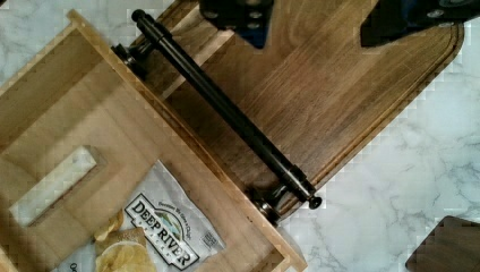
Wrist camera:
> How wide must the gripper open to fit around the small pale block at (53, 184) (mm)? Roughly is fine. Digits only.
31
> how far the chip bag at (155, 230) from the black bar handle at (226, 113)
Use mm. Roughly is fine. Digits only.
158
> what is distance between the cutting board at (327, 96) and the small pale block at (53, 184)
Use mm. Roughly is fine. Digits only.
350
